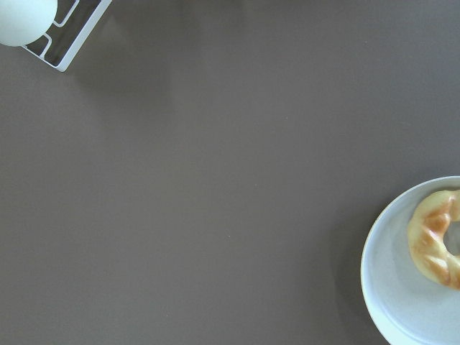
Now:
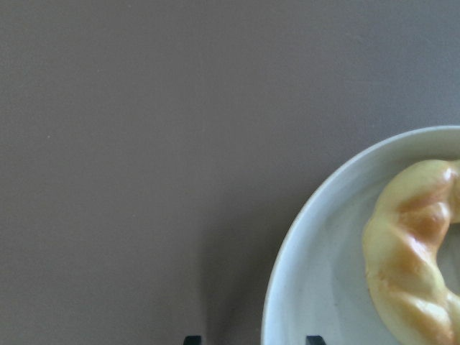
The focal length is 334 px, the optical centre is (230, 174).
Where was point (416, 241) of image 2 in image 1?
[432, 231]
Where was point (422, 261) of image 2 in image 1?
[434, 240]
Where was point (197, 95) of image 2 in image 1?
[322, 160]
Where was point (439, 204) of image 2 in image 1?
[444, 214]
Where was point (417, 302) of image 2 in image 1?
[431, 258]
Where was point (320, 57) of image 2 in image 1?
[385, 135]
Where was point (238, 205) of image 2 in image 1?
[344, 213]
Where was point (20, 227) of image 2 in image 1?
[247, 225]
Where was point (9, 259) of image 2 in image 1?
[244, 239]
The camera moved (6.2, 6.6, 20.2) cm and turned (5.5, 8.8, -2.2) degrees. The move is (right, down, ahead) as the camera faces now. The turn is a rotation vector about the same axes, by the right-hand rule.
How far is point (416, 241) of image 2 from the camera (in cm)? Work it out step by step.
Match in image 1: (432, 231)
Lens distortion: small
Without the rotation = (432, 231) rotated by (-5.5, -8.8, 2.2) degrees = (368, 265)
Parallax in x = 368 - 416 = -48 px
Pixels from centre = 368 - 230 = 138 px
Depth = (focal length * move right - pixels from centre * move ahead) / parallax = (334 * 6.2 - 138 * 20.2) / (-48) = (2070.8 - 2787.6) / (-48) = -716.8 / (-48) = 14.9 cm
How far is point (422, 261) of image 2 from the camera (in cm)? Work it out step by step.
Match in image 1: (434, 240)
Lens distortion: small
Without the rotation = (434, 240) rotated by (-5.5, -8.8, 2.2) degrees = (370, 274)
Parallax in x = 370 - 422 = -52 px
Pixels from centre = 370 - 230 = 140 px
Depth = (focal length * move right - pixels from centre * move ahead) / parallax = (334 * 6.2 - 140 * 20.2) / (-52) = (2070.8 - 2828) / (-52) = -757.2 / (-52) = 14.6 cm
